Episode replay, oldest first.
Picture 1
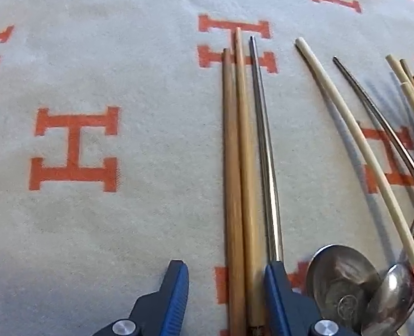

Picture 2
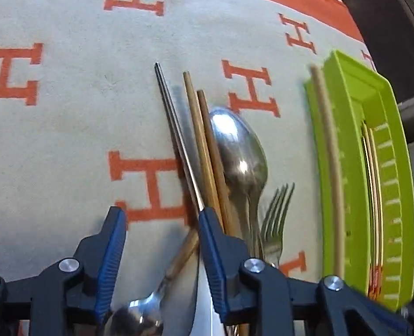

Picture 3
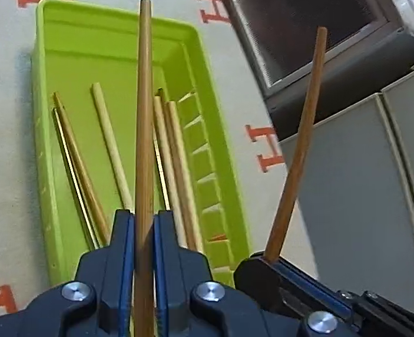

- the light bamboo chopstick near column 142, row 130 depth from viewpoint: 13.6 cm
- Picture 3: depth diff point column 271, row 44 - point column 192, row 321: 64.9 cm
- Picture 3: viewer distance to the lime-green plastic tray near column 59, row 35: 20.9 cm
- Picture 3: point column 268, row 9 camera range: 71.8 cm
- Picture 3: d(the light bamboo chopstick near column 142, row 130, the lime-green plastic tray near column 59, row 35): 12.4 cm
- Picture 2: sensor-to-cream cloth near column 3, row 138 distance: 11.7 cm
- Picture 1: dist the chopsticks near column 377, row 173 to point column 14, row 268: 19.0 cm
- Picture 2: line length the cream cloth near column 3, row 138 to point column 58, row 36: 7.7 cm
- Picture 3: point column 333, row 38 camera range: 62.0 cm
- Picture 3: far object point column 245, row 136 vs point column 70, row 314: Point column 245, row 136
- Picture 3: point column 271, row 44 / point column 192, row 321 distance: 72.7 cm
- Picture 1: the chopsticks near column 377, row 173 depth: 14.6 cm
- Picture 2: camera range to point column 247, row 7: 23.0 cm
